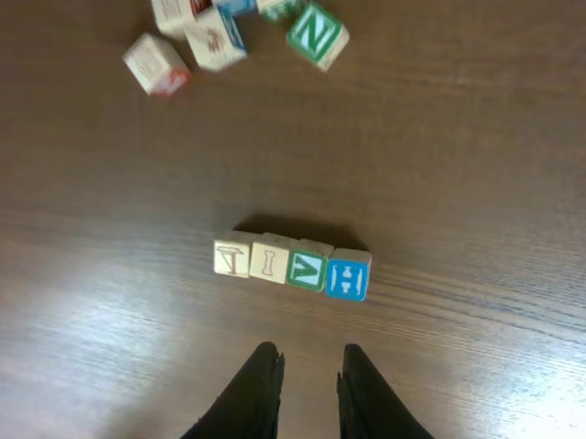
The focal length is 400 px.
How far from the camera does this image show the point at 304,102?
1.023 feet

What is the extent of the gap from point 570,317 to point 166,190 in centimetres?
34.6

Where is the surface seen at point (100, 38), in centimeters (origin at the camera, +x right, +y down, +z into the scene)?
(-16.7, -15.8, 35.0)

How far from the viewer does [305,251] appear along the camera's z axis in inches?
12.10

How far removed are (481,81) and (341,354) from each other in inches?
9.68

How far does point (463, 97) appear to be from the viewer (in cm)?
27.9

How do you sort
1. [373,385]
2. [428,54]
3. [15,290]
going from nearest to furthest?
[373,385], [428,54], [15,290]

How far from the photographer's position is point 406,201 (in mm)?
305

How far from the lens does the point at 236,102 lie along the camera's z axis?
1.073 feet

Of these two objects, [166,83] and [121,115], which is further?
[121,115]

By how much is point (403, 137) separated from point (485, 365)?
0.195m

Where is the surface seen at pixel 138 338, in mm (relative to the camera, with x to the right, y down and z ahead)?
(-156, 120, 407)

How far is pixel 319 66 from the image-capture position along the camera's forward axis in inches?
11.63

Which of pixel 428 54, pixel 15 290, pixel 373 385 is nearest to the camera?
pixel 373 385

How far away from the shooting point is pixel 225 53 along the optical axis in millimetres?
299

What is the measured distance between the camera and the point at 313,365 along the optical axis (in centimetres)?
35.8

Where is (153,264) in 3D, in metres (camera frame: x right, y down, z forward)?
(-0.132, 0.043, 0.383)

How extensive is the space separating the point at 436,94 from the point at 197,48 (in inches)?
7.04

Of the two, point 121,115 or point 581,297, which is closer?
point 581,297

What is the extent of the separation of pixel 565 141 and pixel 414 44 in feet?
0.413

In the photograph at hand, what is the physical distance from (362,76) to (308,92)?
0.141 ft

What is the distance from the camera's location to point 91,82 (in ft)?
1.187

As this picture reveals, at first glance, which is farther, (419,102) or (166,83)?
(166,83)
